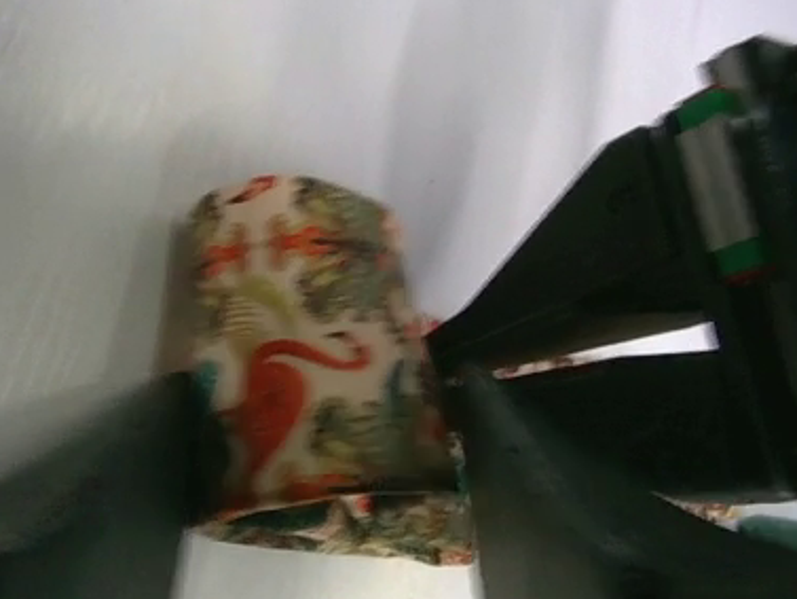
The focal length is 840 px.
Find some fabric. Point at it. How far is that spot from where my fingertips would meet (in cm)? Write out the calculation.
Where the fingertips would meet: pixel (328, 385), depth ~ 14.9 cm
Fabric: pixel (313, 371), depth ~ 12.8 cm
Ahead = object depth - fingertip depth = 12.8 - 14.9 = -2.1 cm
Right of the fingertips ~ -0.1 cm
Down from the fingertips ~ -0.5 cm
Distance = sqrt(ahead**2 + right**2 + down**2) = sqrt((-2.1)**2 + (-0.1)**2 + (-0.5)**2) = 2.2 cm
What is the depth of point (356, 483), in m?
0.12
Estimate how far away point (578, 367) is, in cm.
14.7
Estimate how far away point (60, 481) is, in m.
0.09
